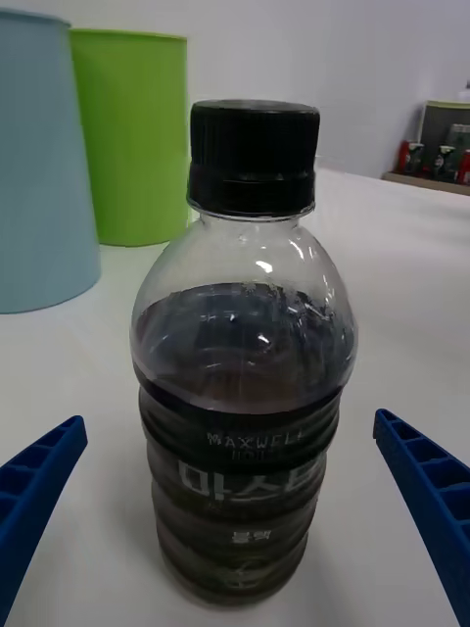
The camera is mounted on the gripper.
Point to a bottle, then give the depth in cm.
(245, 372), 9.4 cm
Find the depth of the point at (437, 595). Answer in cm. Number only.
16.6
